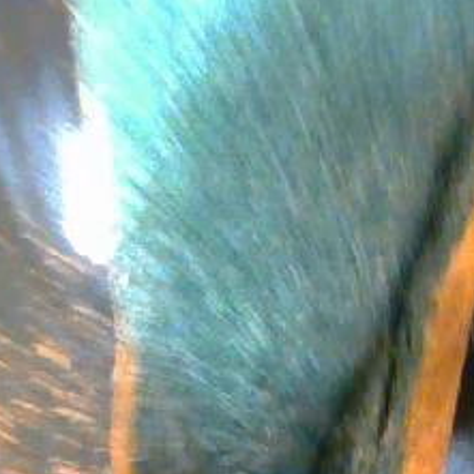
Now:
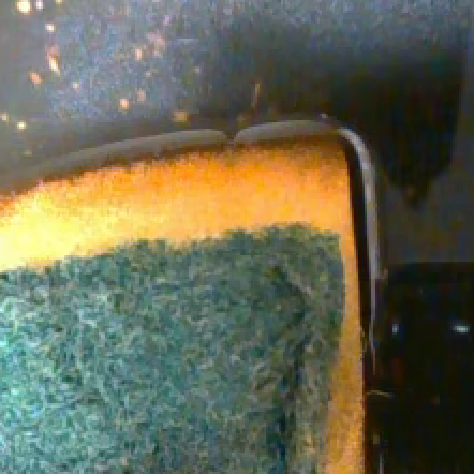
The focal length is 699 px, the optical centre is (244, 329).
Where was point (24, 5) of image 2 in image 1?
out of view
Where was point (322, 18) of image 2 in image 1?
out of view
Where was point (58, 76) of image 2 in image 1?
out of view
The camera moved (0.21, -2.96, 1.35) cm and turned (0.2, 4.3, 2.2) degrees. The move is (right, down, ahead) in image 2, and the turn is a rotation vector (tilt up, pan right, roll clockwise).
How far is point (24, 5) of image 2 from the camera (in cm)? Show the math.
Same point in image 1: out of view, so can't triangulate
Depth ≈ 7.9 cm
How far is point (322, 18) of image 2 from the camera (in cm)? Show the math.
Same point in image 1: out of view, so can't triangulate
Depth ≈ 7.7 cm
